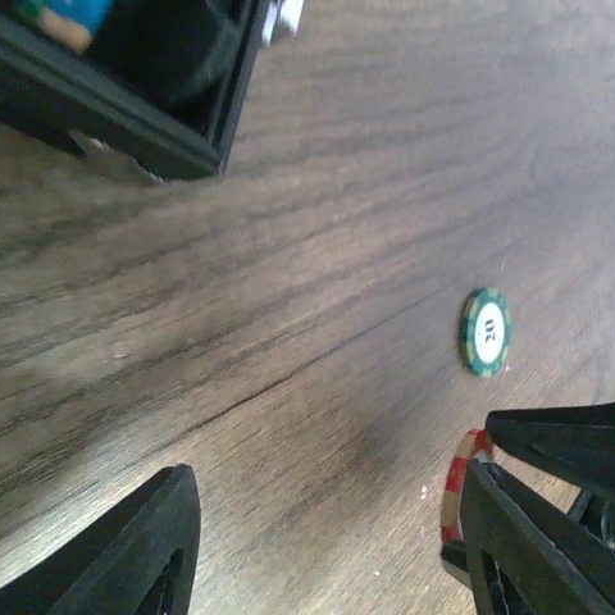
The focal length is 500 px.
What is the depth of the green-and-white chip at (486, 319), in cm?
22.2
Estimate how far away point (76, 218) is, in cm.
10.5
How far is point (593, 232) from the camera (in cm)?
32.7
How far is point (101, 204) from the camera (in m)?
0.108
